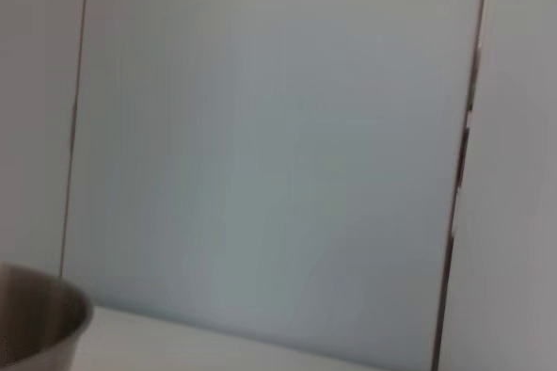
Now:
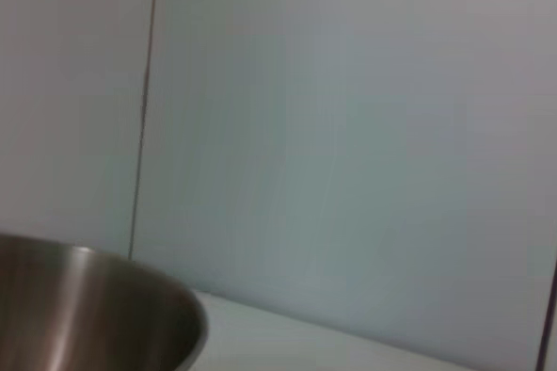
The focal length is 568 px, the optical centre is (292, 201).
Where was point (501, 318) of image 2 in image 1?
[398, 320]
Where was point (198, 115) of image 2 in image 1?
[123, 141]
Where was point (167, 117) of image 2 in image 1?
[92, 143]
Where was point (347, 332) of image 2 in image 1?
[265, 341]
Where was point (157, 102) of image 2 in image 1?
[83, 129]
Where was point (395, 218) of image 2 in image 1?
[305, 233]
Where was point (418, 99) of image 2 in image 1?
[320, 124]
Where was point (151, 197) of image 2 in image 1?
[78, 220]
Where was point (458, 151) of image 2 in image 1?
[357, 170]
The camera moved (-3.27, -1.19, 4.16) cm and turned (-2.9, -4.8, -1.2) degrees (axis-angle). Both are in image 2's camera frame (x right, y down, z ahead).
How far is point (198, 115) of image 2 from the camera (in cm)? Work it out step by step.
Same point in image 1: (123, 141)
Lens distortion: small
With the camera's turn undone = (123, 141) rotated by (2.9, 4.8, 1.2) degrees = (174, 110)
Disparity in x = 174 - 198 = -24 px
Pixels from centre = 174 - 292 = -118 px
Depth = (focal length · move right - pixels from centre · move ahead) / disparity = (568 · (-3.27) - (-118) · 4.16) / (-24) = (-1857.36 - (-490.88)) / (-24) = -1366.48 / (-24) = 56.9 cm
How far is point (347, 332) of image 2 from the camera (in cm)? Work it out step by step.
Same point in image 1: (265, 341)
Lens distortion: small
With the camera's turn undone = (265, 341) rotated by (2.9, 4.8, 1.2) degrees = (310, 311)
Disparity in x = 310 - 347 = -37 px
Pixels from centre = 310 - 292 = 18 px
Depth = (focal length · move right - pixels from centre · move ahead) / disparity = (568 · (-3.27) - 18 · 4.16) / (-37) = (-1857.36 - 74.88) / (-37) = -1932.24 / (-37) = 52.2 cm
